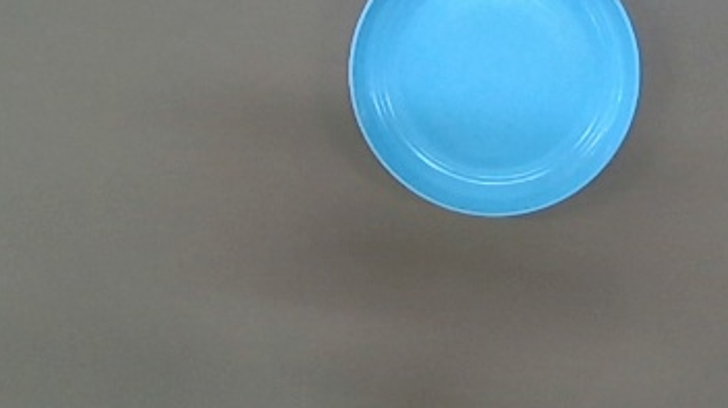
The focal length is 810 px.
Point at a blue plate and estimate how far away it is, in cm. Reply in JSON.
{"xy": [494, 61], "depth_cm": 56.5}
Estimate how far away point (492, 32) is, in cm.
56.0
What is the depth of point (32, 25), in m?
0.585
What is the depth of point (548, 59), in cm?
56.2
